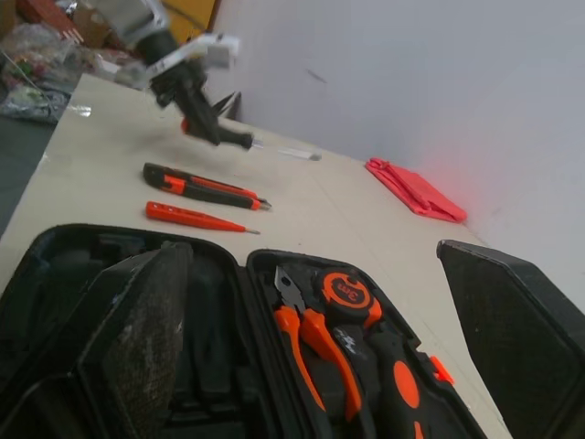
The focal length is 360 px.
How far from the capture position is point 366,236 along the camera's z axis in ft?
1.77

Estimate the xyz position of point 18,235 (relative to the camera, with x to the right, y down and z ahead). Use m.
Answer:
(-0.208, 0.014, 0.273)

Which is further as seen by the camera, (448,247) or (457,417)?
(457,417)

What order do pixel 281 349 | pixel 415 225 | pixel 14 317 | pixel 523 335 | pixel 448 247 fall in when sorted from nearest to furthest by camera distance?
pixel 523 335
pixel 448 247
pixel 14 317
pixel 281 349
pixel 415 225

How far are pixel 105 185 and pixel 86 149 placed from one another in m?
0.08

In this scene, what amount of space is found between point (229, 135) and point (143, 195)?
0.15m

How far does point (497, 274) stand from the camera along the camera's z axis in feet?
0.24

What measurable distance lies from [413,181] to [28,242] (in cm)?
74.0

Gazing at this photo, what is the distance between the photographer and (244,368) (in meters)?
0.22

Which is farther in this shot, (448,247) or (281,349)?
(281,349)

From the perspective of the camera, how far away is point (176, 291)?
8.5 cm

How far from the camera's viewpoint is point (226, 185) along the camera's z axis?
450mm

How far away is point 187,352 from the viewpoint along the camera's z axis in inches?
8.54

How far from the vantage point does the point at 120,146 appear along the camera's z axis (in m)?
0.45

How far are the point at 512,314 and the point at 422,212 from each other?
28.22 inches

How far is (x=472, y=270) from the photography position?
0.273ft

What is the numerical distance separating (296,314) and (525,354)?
0.23m

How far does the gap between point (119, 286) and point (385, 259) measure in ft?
1.52

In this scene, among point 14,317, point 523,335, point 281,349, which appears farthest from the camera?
point 281,349

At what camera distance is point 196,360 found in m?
0.21

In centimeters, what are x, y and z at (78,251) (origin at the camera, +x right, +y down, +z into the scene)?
(-15.6, 2.5, 26.2)

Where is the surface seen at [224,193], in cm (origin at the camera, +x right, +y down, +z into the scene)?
(-8.1, -2.9, 43.5)

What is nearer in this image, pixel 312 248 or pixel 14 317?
pixel 14 317
